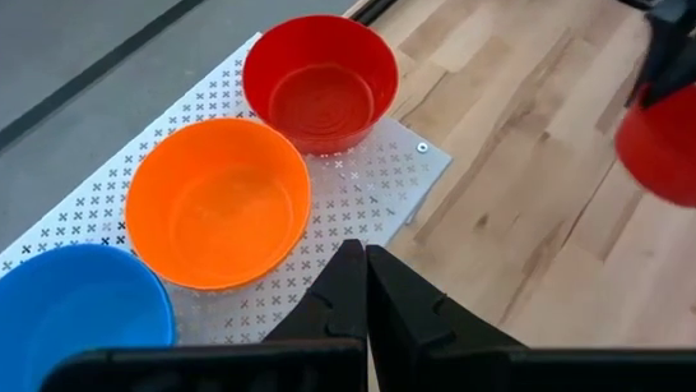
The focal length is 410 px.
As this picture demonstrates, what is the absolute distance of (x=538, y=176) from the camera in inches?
19.49

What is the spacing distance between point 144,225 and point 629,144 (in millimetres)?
396

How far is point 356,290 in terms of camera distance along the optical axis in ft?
0.253

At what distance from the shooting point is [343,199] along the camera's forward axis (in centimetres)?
32.3

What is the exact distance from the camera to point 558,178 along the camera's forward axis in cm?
49.5

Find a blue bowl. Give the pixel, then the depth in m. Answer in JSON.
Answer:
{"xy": [54, 326], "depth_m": 0.261}

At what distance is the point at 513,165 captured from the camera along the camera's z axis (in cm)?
49.9

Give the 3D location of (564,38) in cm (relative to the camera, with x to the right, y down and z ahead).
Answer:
(30.3, -22.1, 58.4)

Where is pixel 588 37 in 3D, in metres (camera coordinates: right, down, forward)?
(0.338, -0.223, 0.587)

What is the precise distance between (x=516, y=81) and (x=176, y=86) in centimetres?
135.7

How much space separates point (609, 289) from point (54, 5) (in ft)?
7.173

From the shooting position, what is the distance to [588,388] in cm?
3.8

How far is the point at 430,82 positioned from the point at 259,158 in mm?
320

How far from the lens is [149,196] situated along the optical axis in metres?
0.274

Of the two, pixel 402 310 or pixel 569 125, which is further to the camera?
pixel 569 125

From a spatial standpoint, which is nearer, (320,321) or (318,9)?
(320,321)

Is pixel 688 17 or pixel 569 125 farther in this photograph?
pixel 569 125

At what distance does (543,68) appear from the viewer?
562mm
